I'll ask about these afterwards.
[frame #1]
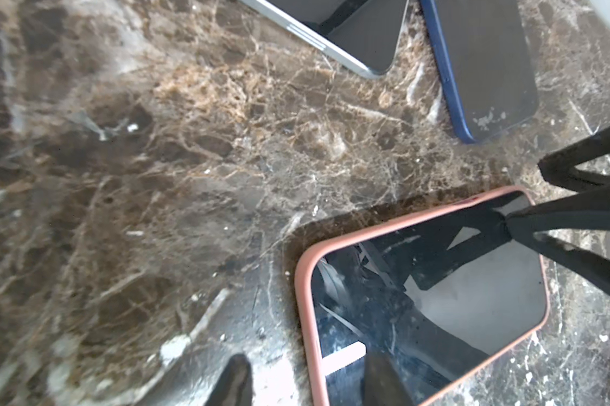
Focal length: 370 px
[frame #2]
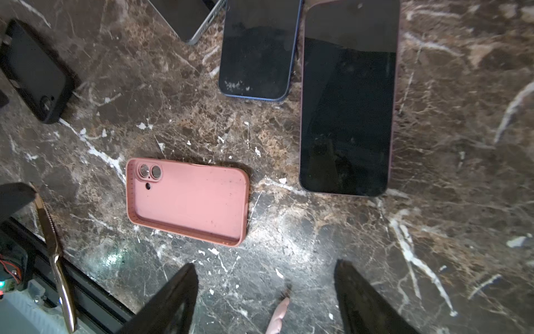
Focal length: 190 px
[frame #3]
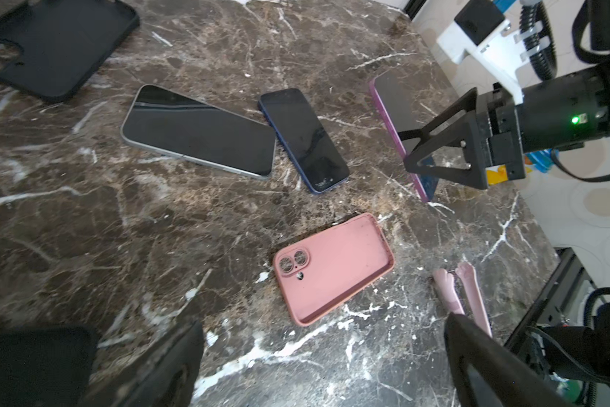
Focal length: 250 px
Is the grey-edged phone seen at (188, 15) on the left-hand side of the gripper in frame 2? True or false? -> true
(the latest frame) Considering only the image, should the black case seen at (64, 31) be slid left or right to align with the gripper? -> right
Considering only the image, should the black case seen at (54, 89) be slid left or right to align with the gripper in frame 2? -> right
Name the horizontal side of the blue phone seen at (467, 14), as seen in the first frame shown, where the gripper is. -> left
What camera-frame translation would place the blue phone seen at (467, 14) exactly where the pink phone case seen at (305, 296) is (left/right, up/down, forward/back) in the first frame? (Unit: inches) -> left: 3.4 in; down: 4.8 in; back: 2.3 in
